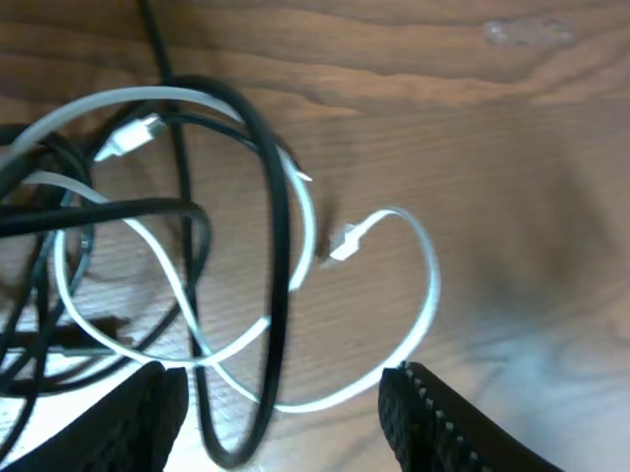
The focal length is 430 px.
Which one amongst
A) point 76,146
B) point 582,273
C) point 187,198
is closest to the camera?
point 76,146

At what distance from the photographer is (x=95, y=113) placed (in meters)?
0.169

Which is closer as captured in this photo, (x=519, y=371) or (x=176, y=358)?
(x=176, y=358)

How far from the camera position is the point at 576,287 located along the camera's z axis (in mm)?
345

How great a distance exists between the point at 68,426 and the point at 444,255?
24.2cm

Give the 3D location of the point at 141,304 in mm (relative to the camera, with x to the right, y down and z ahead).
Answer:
(-79, 31, 188)

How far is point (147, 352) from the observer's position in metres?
0.192

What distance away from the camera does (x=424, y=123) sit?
253 mm

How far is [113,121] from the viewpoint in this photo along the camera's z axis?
0.171 m

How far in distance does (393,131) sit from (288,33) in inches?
3.08

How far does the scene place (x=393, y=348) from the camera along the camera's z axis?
0.262 meters

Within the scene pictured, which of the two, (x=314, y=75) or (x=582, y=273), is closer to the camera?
(x=314, y=75)

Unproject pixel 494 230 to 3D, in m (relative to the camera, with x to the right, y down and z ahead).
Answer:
(0.118, -0.004, 0.292)

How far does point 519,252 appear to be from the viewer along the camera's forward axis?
30.7cm

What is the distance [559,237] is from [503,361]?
100 millimetres

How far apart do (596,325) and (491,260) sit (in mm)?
146

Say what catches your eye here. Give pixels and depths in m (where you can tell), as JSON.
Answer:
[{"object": "small plug", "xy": [347, 243], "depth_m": 0.231}, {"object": "white cable", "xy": [432, 283]}]

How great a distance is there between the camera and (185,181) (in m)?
0.190
